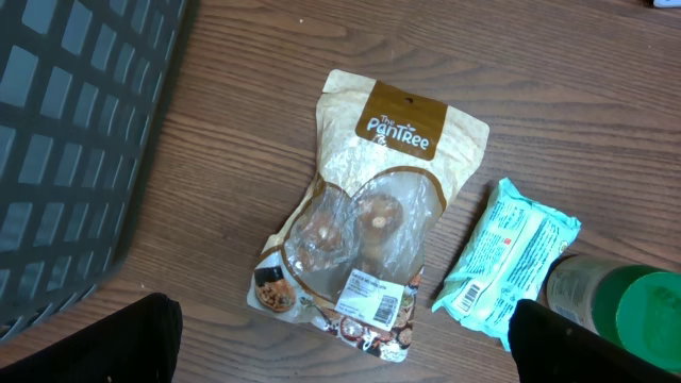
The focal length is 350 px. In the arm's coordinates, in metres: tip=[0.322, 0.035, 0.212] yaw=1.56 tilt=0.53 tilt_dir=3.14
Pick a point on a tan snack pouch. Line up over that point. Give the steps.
Tan snack pouch: at (336, 278)
Going straight down, the gripper lands at: (341, 251)
Gap right in the picture ≈ -0.003 m
Gap up in the picture ≈ -0.022 m
Picture right, in the arm's axes = (cos(yaw), sin(yaw)) = (cos(1.56), sin(1.56)) = (0.011, 1.000)
Picture up, in the arm's axes = (-sin(yaw), cos(yaw)) = (-1.000, 0.011)
Move = gap right × picture right + gap up × picture up = -0.003 × (0.011, 1.000) + (-0.022) × (-1.000, 0.011) = (0.022, -0.003) m
Target = tip + move = (0.322, 0.035) + (0.022, -0.003) = (0.344, 0.032) m
Length of the move = √(0.022² + (-0.003)²) = 0.022 m
Lined up before the move (within 0.02 m)? 0.022 ≥ 0.02, so no
